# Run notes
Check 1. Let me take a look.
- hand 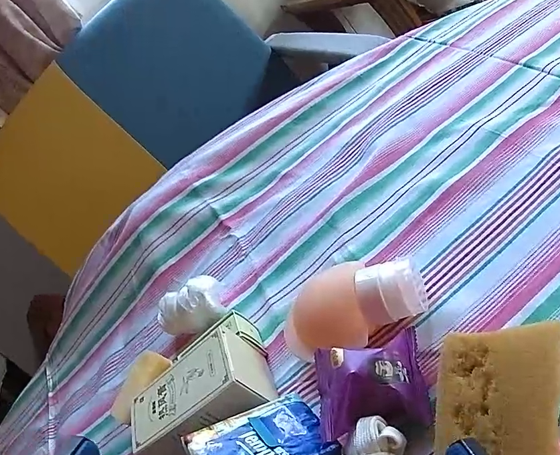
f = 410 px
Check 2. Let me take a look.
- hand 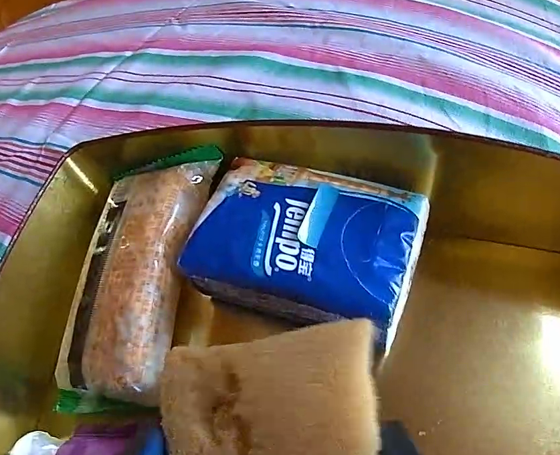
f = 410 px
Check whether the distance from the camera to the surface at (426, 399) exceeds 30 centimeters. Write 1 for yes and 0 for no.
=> 0
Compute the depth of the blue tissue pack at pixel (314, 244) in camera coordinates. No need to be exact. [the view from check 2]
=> About 13 centimeters from the camera.
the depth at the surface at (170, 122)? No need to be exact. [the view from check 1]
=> 91 centimeters or so.
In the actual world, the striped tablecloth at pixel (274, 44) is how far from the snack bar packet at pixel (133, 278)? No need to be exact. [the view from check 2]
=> My estimate is 20 centimeters.
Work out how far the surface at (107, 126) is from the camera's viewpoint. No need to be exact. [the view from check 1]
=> The surface at (107, 126) sits about 89 centimeters away.
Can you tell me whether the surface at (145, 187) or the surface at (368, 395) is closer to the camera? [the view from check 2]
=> That's the surface at (368, 395).
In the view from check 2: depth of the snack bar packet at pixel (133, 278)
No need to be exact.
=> Its depth is about 14 centimeters.
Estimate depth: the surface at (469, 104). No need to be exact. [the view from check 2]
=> Depth: 20 centimeters.
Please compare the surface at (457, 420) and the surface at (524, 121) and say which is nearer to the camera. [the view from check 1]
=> The closer one is the surface at (457, 420).
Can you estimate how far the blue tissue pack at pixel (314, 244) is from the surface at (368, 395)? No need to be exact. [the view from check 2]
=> It comes to 5 centimeters.
